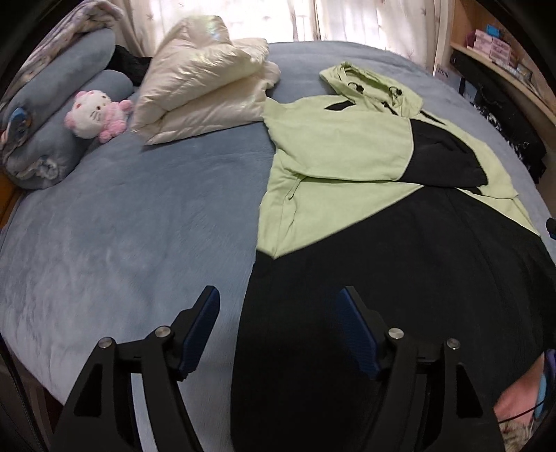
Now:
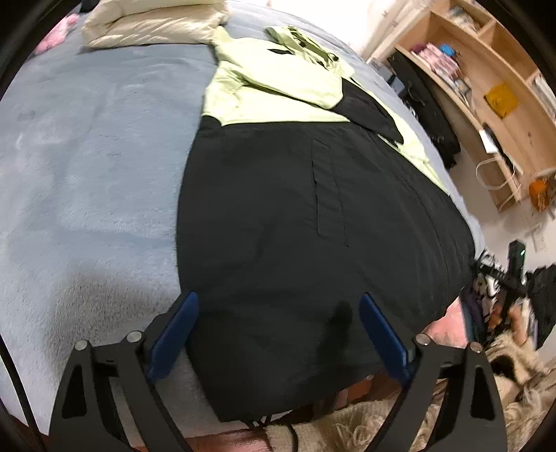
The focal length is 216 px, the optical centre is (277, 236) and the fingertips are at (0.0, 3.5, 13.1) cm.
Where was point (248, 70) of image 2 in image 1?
[303, 159]
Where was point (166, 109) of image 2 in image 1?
[226, 236]
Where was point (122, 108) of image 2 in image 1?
[189, 236]
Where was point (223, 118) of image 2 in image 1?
[275, 248]
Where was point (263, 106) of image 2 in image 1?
[321, 211]
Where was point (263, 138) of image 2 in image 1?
[315, 264]
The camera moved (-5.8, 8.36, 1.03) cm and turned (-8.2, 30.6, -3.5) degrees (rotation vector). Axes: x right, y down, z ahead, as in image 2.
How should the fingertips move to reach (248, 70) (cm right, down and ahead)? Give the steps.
Match in image 1: (303, 159)
Lens distortion: too large to triangulate
Depth: about 21.5 cm
Right of the camera: about -3.6 cm
Down from the camera: about -21.4 cm
Offset = (right, down, depth) - fingertips = (-3.6, -21.4, 21.5) - (0.0, 3.5, 13.1) = (-3.6, -24.9, 8.4) cm
Is that point where the fingertips would close? no
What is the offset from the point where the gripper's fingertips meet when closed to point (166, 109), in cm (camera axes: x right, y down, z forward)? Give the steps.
Match in image 1: (226, 236)
Lens distortion: too large to triangulate
Depth: about 15.6 cm
Right of the camera: about -10.3 cm
Down from the camera: about -11.9 cm
Offset = (right, down, depth) - fingertips = (-10.3, -11.9, 15.6) - (0.0, 3.5, 13.1) = (-10.3, -15.4, 2.5) cm
Is that point where the fingertips would close? no
